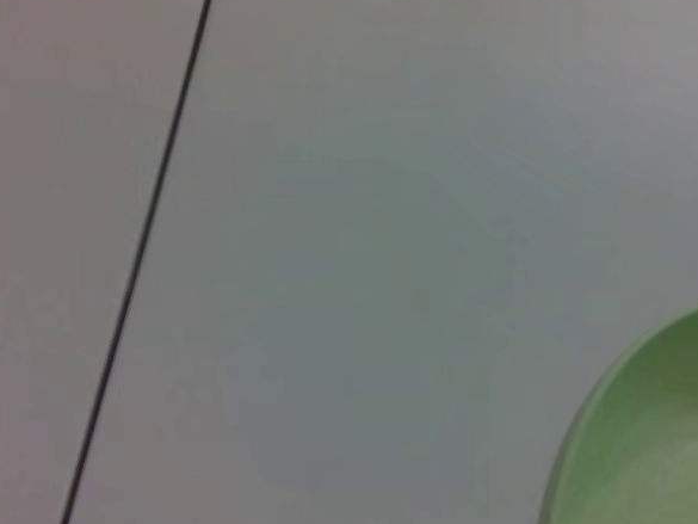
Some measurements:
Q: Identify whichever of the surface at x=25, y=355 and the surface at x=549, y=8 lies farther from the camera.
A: The surface at x=549, y=8
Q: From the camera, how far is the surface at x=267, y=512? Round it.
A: 38 centimeters
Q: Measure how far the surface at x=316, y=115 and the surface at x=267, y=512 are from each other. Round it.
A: 22 centimeters
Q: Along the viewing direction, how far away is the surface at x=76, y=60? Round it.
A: 41 centimeters
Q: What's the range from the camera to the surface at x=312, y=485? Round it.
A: 38 centimeters
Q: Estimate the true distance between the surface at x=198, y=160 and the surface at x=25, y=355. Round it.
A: 14 centimeters
